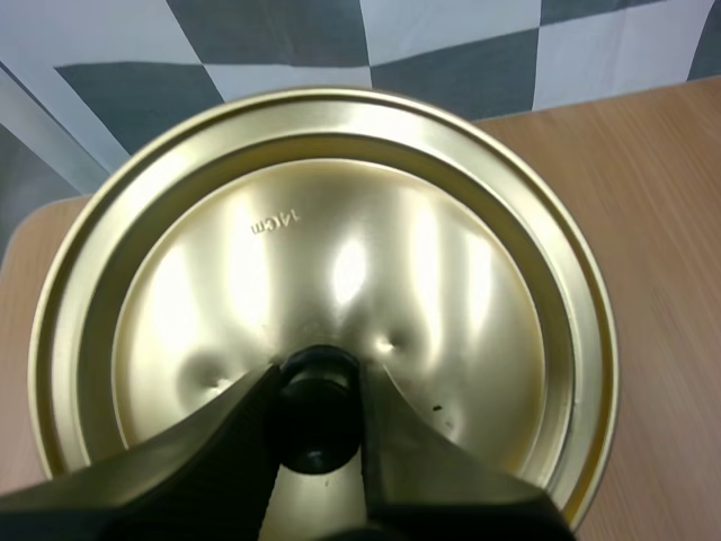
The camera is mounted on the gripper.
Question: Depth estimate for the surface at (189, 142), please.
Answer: 5.9 inches.

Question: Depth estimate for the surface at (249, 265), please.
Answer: 6.0 inches.

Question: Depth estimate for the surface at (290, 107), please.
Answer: 5.9 inches.

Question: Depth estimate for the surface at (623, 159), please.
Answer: 15.8 inches.

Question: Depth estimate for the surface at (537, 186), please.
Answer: 5.7 inches.

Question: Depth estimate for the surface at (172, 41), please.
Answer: 15.0 inches.

